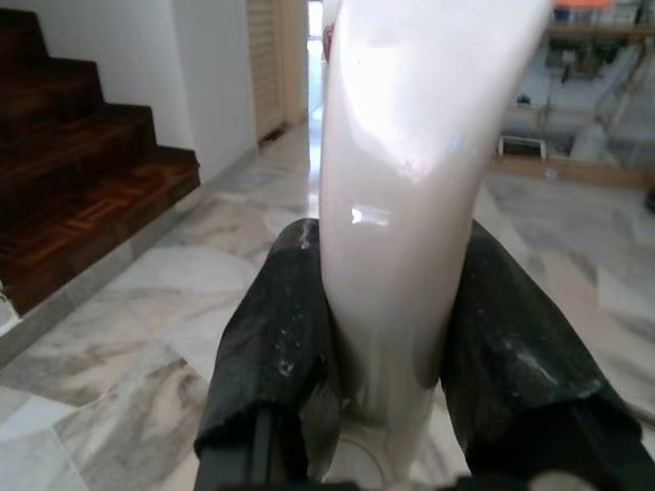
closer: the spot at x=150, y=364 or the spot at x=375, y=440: spot at x=375, y=440
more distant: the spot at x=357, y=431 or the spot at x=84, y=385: spot at x=84, y=385
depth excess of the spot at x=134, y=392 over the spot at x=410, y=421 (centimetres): 91.6
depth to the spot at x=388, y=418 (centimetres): 7.1
